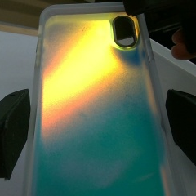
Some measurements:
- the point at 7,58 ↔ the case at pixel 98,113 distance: 24 centimetres
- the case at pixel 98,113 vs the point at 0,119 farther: the case at pixel 98,113
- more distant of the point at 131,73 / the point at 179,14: the point at 179,14
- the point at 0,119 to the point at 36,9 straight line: 164 centimetres
